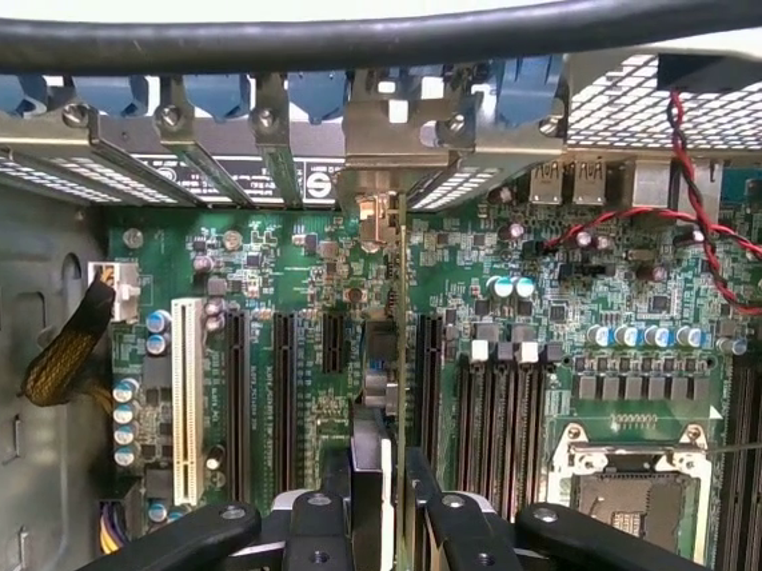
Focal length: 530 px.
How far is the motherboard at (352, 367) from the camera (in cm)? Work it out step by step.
Actual size ≈ 27.4 cm
Endpoints: (112, 354), (731, 389)
Size in the image = √((731 - 112)² + (389 - 354)²) = 620 px
Depth = focal length · actual size / size in the image = 530 · 27.4 / 620 = 23.4 cm
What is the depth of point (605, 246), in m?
0.214
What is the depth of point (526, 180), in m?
0.208
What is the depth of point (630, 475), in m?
0.234
